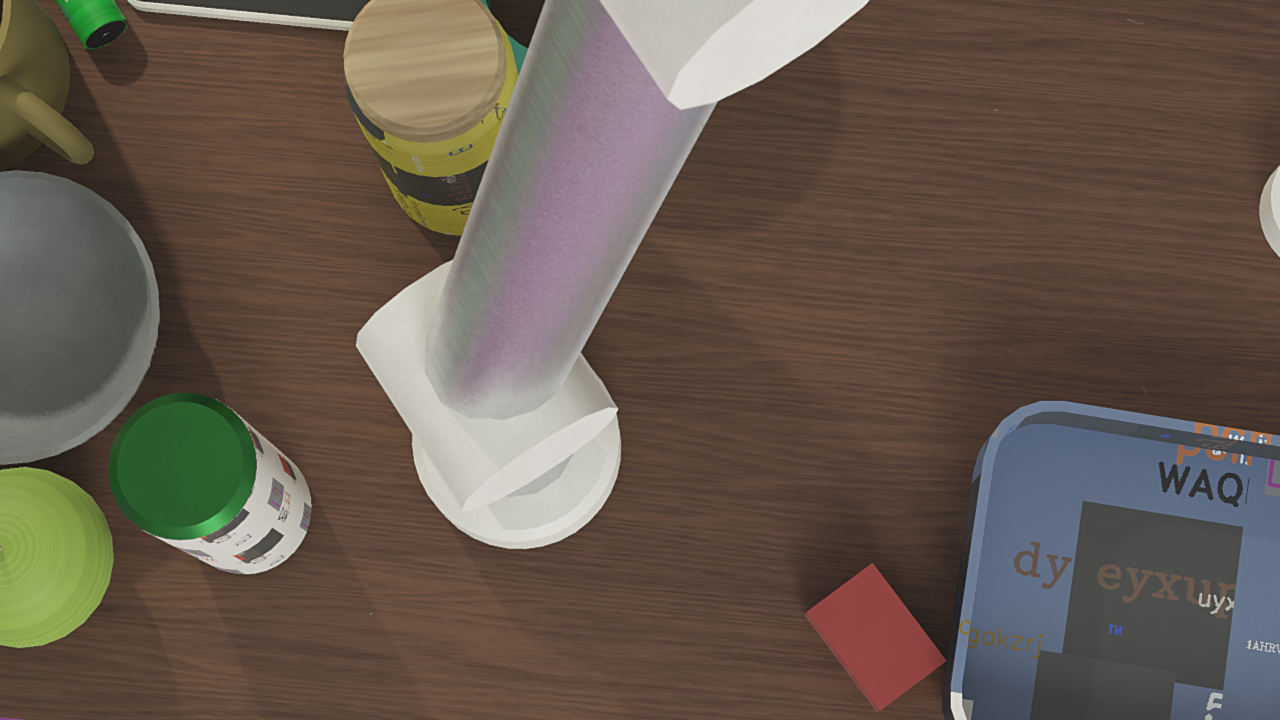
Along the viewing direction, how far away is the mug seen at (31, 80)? Around 38.2 inches
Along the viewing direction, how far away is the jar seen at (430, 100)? Around 33.8 inches
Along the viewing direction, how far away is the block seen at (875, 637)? Around 37.4 inches
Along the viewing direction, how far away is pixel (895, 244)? Around 39.4 inches
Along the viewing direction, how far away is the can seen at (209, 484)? Around 33.5 inches
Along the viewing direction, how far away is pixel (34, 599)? Around 36.3 inches
